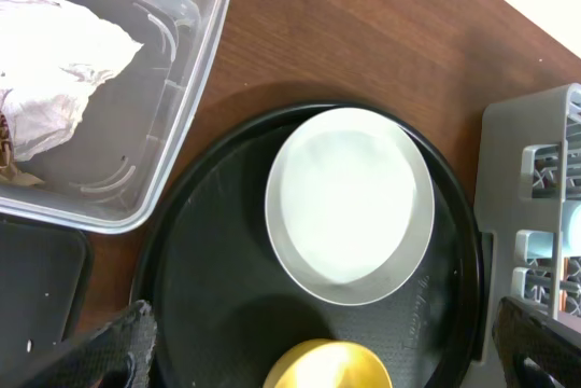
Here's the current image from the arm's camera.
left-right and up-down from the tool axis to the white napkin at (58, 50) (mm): left: 175; up: 58
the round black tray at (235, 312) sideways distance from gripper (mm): left: 79
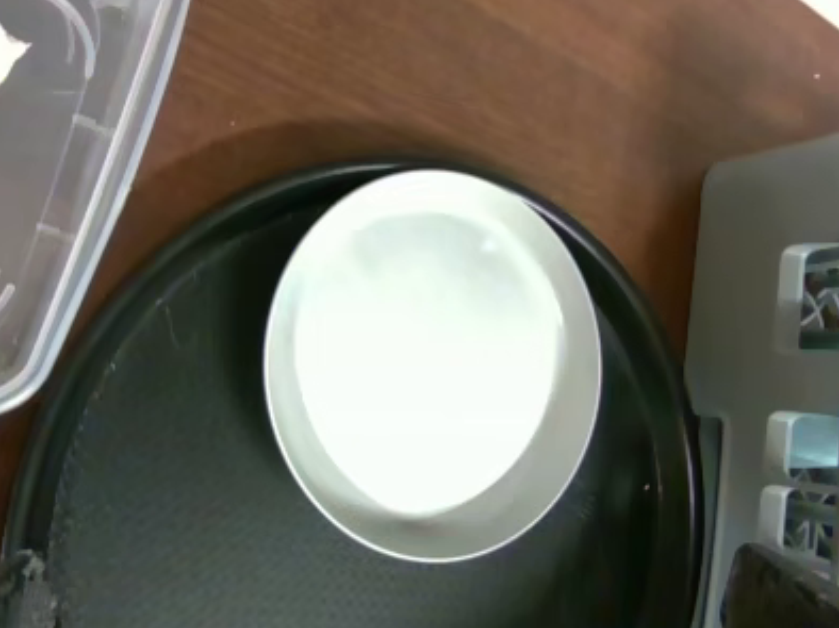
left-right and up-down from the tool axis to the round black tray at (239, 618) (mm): left: 68; down: 168
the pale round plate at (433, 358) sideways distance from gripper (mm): right: 19
